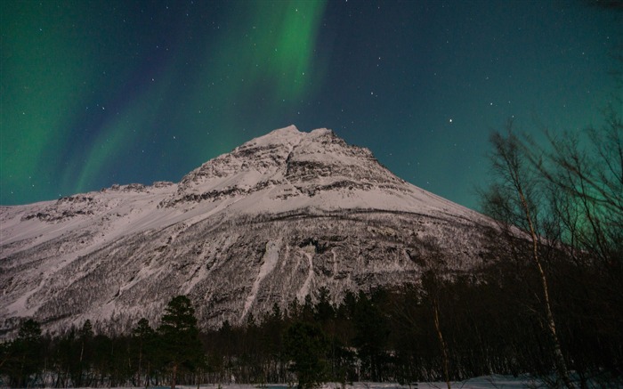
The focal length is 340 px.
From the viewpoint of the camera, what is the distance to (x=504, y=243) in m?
13.3

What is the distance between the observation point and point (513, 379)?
21141mm

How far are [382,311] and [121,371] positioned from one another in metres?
58.4

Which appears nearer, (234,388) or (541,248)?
(541,248)

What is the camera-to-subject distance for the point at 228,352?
2968 inches

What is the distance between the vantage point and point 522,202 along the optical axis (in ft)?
41.5

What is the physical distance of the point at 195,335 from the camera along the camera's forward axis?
38125 mm

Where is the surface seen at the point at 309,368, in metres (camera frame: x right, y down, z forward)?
(-0.20, 15.63, 30.11)

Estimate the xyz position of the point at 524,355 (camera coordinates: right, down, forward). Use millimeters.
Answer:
(16692, 12615, 26312)

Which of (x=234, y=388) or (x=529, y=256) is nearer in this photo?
(x=529, y=256)

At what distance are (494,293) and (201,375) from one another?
69.5 meters

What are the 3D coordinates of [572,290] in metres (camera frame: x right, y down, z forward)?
(9.04, 3.33, 11.63)

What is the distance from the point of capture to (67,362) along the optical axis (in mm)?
69125

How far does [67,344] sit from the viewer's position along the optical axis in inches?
2724

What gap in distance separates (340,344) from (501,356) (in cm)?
2220

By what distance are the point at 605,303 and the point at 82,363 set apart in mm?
86359

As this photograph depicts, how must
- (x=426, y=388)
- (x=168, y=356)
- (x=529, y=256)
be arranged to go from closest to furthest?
1. (x=529, y=256)
2. (x=426, y=388)
3. (x=168, y=356)

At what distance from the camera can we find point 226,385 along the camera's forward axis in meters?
56.7

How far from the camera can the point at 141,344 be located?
5850cm

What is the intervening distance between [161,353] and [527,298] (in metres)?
37.2

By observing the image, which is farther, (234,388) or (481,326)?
(234,388)

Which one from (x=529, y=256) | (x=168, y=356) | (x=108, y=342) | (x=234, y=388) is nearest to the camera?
(x=529, y=256)

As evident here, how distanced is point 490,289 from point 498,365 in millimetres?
11044
